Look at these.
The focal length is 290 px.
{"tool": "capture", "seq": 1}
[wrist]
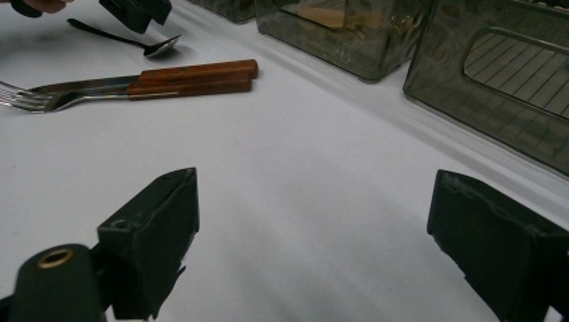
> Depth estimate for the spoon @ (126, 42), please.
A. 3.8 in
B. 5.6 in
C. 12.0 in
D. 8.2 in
C
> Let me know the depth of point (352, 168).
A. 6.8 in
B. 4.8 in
A
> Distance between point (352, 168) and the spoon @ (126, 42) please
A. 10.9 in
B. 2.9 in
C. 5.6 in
A
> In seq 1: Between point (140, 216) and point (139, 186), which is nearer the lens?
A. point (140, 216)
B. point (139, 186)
A
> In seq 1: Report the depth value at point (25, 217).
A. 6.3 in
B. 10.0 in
A
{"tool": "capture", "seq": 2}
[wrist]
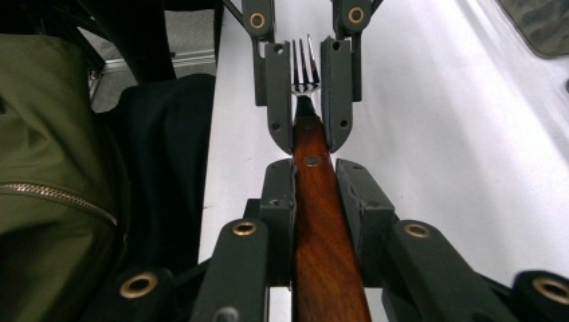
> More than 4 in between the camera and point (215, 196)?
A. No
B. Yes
B
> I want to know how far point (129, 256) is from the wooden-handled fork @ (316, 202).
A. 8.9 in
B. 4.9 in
A
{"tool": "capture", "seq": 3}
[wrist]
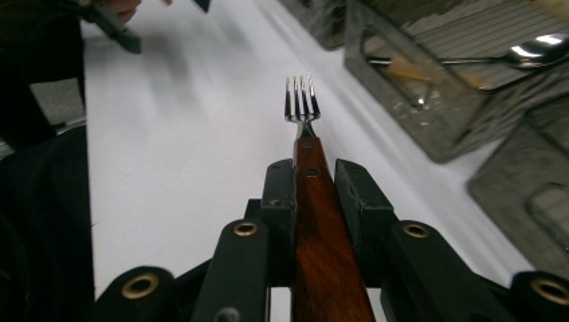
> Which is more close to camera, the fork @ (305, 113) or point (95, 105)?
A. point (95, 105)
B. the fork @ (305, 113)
B
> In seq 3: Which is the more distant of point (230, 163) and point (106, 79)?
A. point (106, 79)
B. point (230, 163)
A
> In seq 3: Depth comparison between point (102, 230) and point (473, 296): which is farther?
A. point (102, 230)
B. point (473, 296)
A
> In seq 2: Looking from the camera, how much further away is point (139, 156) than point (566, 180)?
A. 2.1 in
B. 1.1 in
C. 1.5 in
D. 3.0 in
D
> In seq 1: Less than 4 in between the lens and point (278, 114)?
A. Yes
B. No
B
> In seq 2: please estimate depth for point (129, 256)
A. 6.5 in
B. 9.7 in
B
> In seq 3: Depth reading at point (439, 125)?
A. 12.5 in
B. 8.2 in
B
